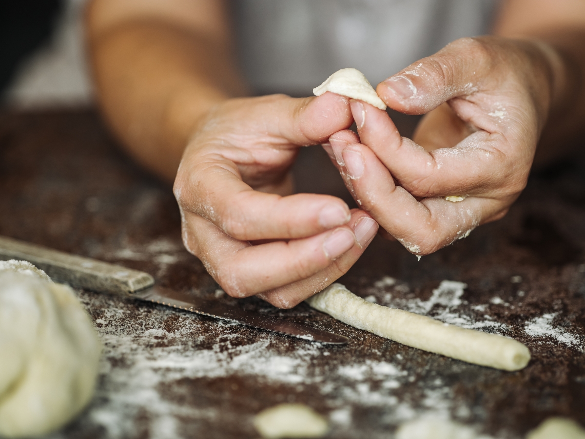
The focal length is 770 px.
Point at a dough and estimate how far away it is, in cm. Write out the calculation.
Pixel: (421, 330)
Edge pixels: (309, 297), (527, 362)
Apparent size = √((527 − 309)² + (362 − 297)²) = 227 px
Physical size ≈ 9.2 cm
Distance from the camera = focal length × physical size ÷ apparent size = 770 × 9.2 ÷ 227 = 31.2 cm
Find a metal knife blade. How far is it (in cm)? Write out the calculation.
Pixel: (235, 315)
Edge pixels: (131, 293), (345, 341)
Apparent size = √((345 − 131)² + (341 − 293)²) = 219 px
Physical size ≈ 9.5 cm
Distance from the camera = focal length × physical size ÷ apparent size = 770 × 9.5 ÷ 219 = 33.4 cm
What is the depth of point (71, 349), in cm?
28.5
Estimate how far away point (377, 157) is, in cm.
31.6
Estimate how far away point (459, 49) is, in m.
0.333
